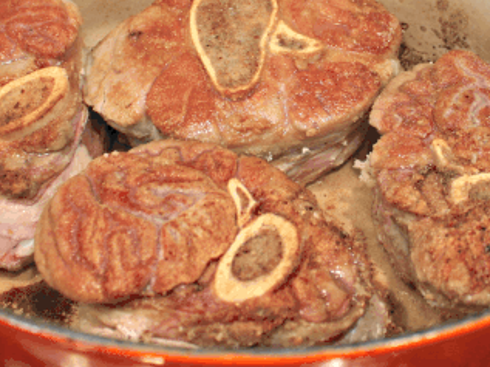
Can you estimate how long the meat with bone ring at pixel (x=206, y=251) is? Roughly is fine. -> 4 inches
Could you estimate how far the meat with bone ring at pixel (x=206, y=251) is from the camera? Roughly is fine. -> 14 inches
